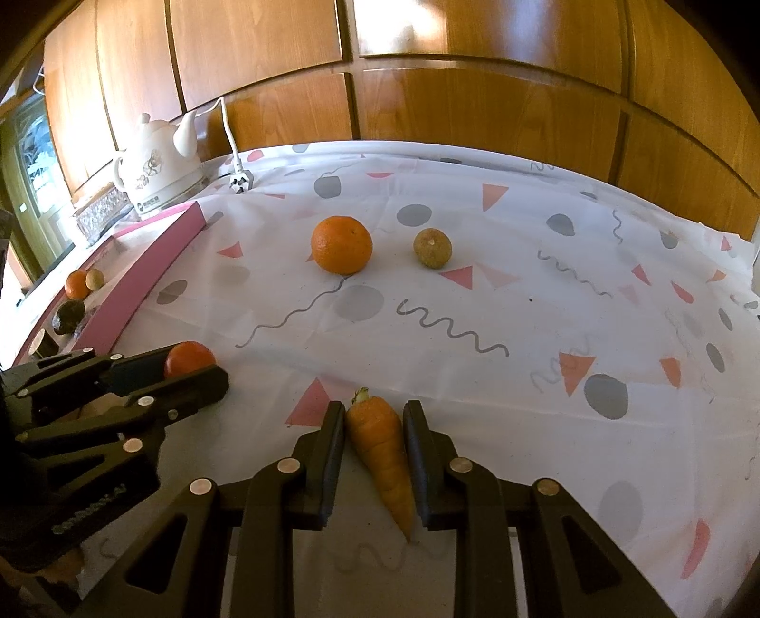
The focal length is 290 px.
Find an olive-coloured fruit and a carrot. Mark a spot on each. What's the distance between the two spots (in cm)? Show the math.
Olive-coloured fruit: at (431, 243), depth ≈ 18.0 cm
Carrot: at (373, 426), depth ≈ 10.5 cm
Offset in the image plane ≈ 9.9 cm
Depth offset = 18.0 − 10.5 = 7.5 cm
Straight-line distance = √(offset in the image plane² + depth offset²) = √(9.9² + 7.5²) = 12.4 cm
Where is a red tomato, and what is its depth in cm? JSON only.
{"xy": [188, 357], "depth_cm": 12.4}
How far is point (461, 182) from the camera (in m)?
0.232
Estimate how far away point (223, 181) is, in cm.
39.9
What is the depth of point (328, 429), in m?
0.097
